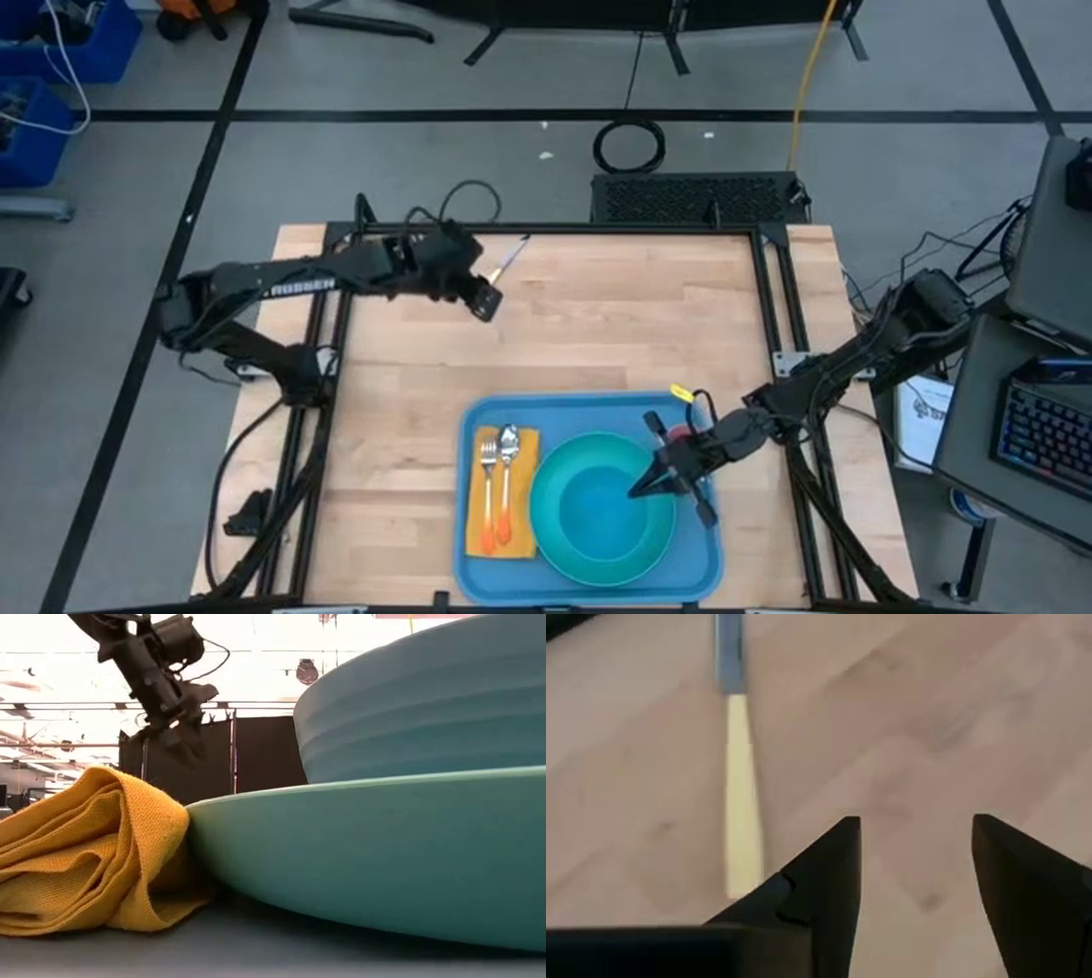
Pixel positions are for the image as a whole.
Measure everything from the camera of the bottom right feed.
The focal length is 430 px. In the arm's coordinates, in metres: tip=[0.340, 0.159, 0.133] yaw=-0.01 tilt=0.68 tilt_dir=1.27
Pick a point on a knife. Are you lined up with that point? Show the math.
Knife: pixel (732, 710)
Going straight down, the gripper lands at: (836, 860)
Error right in the picture ≈ -0.063 m
Error up in the picture ≈ 0.084 m
Picture right, in the arm's axes = (cos(yaw), sin(yaw)) = (cos(-0.01), sin(-0.01)) = (1.000, -0.010)
Picture up, in the arm's axes = (-sin(yaw), cos(yaw)) = (0.010, 1.000)
Move = error right * picture right + error up * picture up = -0.063 * (1.000, -0.010) + 0.084 * (0.010, 1.000) = (-0.062, 0.085) m
Goal = tip + move = (0.340, 0.159) + (-0.062, 0.085) = (0.278, 0.244) m
Length of the move = sqrt((-0.062)^2 + 0.085^2) = 0.105 m
Lined up (within 0.02 m)? 0.105 >= 0.02, so no
